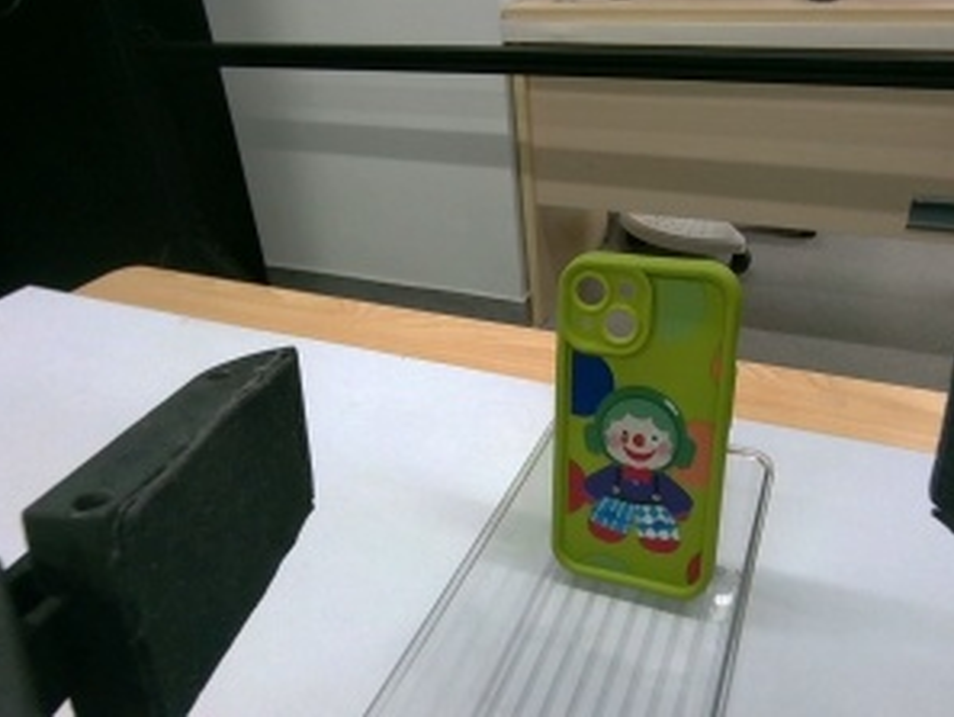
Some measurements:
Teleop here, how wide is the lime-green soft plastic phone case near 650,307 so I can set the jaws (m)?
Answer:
0.074 m
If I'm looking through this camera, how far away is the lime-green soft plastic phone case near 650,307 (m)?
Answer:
0.284 m
